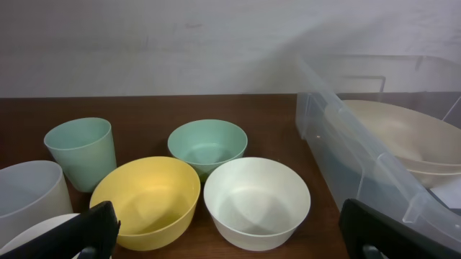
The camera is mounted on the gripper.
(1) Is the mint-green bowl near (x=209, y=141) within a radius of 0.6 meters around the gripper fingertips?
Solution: yes
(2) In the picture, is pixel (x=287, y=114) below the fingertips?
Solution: no
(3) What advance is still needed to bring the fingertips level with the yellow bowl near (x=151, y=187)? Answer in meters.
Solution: 0.182
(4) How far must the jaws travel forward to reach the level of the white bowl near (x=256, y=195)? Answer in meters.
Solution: 0.175
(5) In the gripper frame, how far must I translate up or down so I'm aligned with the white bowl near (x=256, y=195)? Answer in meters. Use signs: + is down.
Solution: 0.147
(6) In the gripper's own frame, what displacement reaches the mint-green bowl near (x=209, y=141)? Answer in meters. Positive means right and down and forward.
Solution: (-0.039, 0.129, 0.293)
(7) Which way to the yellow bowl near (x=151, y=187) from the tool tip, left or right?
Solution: left
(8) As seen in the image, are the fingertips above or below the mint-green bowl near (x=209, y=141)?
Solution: below
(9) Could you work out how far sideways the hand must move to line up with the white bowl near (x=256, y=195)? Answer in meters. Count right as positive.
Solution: 0.035
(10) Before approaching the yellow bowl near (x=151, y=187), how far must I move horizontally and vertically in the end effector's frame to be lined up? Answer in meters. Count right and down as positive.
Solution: (-0.109, 0.140)
